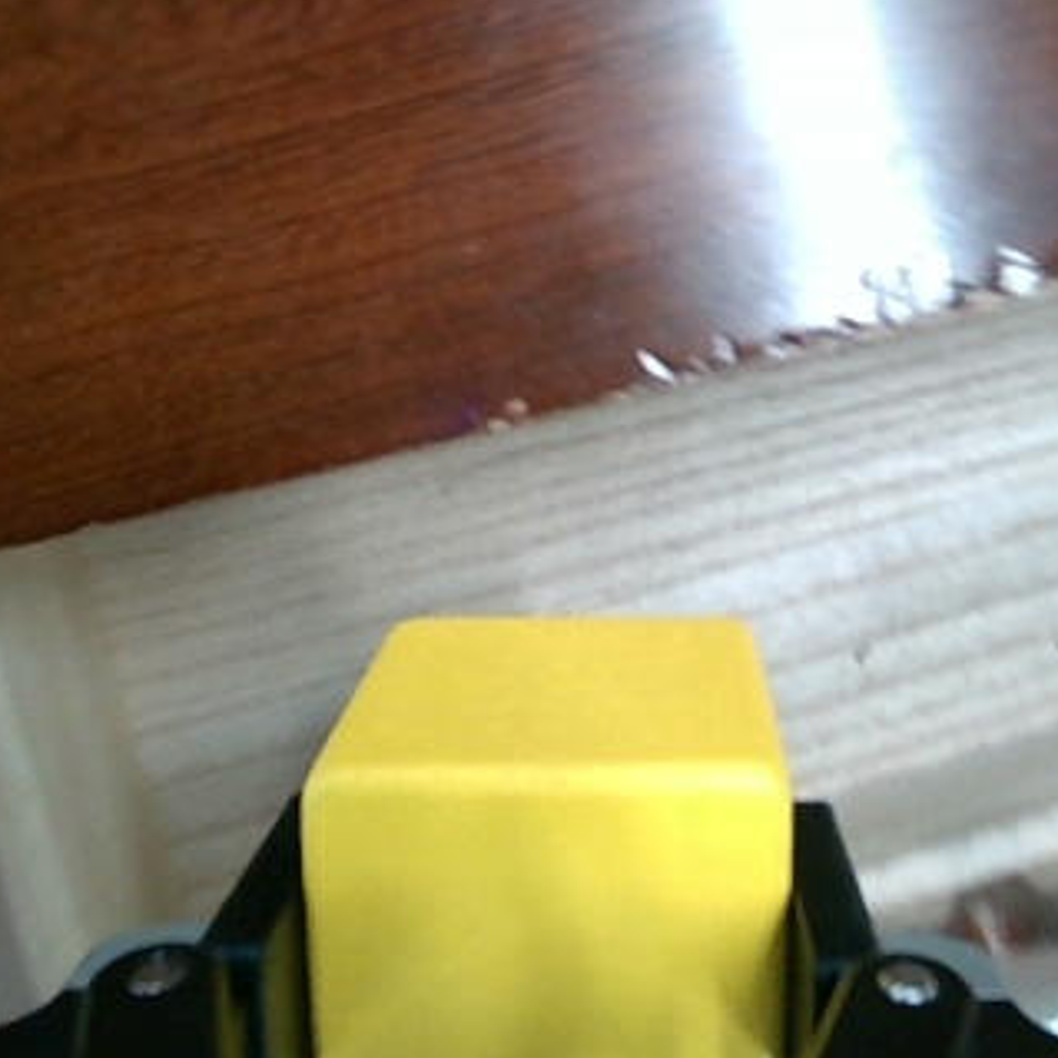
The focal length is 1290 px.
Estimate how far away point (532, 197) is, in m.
0.184
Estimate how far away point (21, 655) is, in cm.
22.2
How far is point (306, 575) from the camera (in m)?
0.263
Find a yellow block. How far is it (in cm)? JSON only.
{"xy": [548, 810], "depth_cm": 13.2}
